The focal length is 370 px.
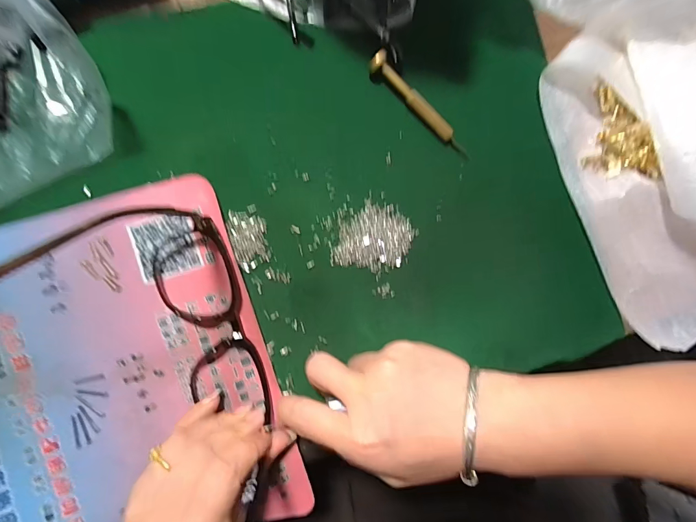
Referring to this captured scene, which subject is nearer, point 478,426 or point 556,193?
point 478,426

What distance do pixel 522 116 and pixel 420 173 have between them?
0.092m

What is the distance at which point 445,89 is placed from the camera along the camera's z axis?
280mm

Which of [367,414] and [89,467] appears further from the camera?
[89,467]

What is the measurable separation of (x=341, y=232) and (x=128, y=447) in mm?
193

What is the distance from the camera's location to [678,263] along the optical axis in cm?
28.9

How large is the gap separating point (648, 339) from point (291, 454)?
0.882ft

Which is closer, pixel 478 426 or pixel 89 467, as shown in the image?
pixel 478 426

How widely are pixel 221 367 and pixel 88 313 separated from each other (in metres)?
0.089

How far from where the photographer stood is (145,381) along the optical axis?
238 millimetres

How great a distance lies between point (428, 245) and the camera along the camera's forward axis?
26.7cm

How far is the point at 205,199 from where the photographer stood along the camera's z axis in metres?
0.244

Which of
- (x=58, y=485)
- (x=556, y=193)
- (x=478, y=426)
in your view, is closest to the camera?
(x=478, y=426)

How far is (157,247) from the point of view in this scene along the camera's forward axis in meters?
0.238

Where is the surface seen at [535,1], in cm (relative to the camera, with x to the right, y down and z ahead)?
(12.6, -17.5, 25.1)

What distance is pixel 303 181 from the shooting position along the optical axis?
0.258 metres

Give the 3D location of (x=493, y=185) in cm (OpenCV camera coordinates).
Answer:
(10.7, -5.5, 27.3)

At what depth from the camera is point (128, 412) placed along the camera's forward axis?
237 millimetres

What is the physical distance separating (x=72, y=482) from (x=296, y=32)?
0.324 metres

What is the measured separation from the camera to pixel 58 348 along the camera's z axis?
23.2cm

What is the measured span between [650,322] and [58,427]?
16.24 inches

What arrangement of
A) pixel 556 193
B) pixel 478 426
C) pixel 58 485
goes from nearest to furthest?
pixel 478 426 → pixel 58 485 → pixel 556 193

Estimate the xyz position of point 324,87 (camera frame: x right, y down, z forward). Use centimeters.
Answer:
(-1.6, -12.2, 26.1)
